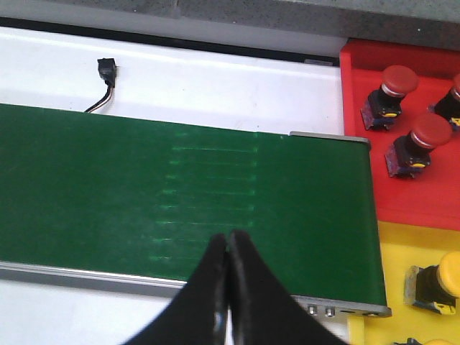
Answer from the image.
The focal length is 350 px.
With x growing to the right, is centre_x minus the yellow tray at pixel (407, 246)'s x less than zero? yes
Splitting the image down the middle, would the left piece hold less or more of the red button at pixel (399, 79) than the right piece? less
